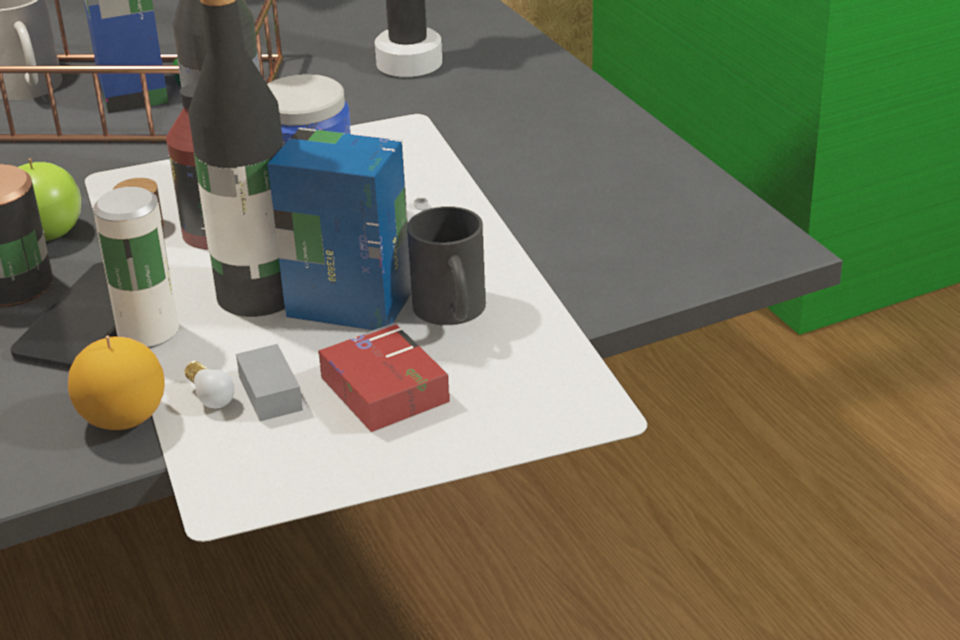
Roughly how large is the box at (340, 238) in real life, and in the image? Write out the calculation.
Real size ≈ 16.9 cm
Edge pixels: (333, 132), (347, 326)
Apparent size = sqrt((347 - 333)^2 + (326 - 132)^2) = 195 px
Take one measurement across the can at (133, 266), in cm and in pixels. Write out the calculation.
Real size ≈ 5.1 cm
Edge pixels: (106, 272), (167, 261)
Apparent size = sqrt((167 - 106)^2 + (272 - 261)^2) = 62 px
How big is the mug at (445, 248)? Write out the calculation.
Real size ≈ 10.5 cm
Edge pixels: (444, 206), (448, 325)
Apparent size = sqrt((448 - 444)^2 + (325 - 206)^2) = 119 px
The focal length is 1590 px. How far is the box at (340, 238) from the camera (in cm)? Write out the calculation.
Distance = focal length * real size / apparent size = 1590 * 16.9 / 195 = 137.8 cm
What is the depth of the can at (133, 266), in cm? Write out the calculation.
Distance = focal length * real size / apparent size = 1590 * 5.1 / 62 = 130.8 cm
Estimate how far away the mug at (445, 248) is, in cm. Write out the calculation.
Distance = focal length * real size / apparent size = 1590 * 10.5 / 119 = 140.3 cm
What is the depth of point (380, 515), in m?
2.109
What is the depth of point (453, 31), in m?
1.916
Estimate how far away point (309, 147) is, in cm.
134.4
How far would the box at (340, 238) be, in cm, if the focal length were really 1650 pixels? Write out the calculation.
Distance = focal length * real size / apparent size = 1650 * 16.9 / 195 = 143.0 cm
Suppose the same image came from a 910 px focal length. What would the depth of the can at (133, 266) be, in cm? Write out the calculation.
Distance = focal length * real size / apparent size = 910 * 5.1 / 62 = 74.9 cm
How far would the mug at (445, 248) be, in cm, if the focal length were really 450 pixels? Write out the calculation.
Distance = focal length * real size / apparent size = 450 * 10.5 / 119 = 39.7 cm
